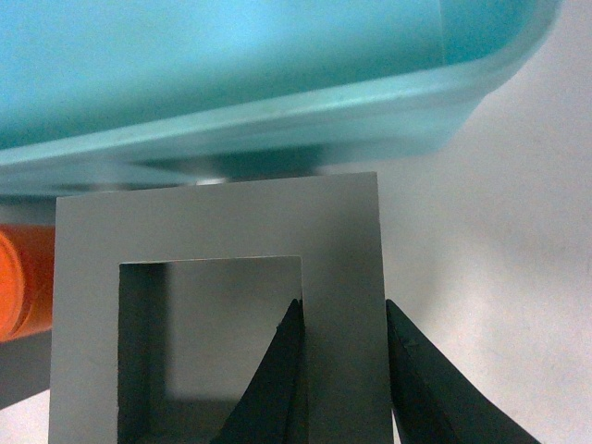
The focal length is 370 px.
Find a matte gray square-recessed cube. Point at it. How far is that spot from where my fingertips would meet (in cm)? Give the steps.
Where the fingertips would meet: at (325, 309), depth ≈ 10.0 cm
Matte gray square-recessed cube: at (165, 272), depth ≈ 11.0 cm
Forward = object depth - fingertip depth = 11.0 - 10.0 = 1.0 cm
Right of the fingertips ≈ -4.7 cm
Down from the fingertips ≈ -0.9 cm
Straight-line distance = sqrt(forward^2 + right^2 + down^2) = sqrt(1.0^2 + (-4.7)^2 + (-0.9)^2) = 4.9 cm
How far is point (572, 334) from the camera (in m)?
0.154
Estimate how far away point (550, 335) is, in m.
0.156
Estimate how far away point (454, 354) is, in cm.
16.8
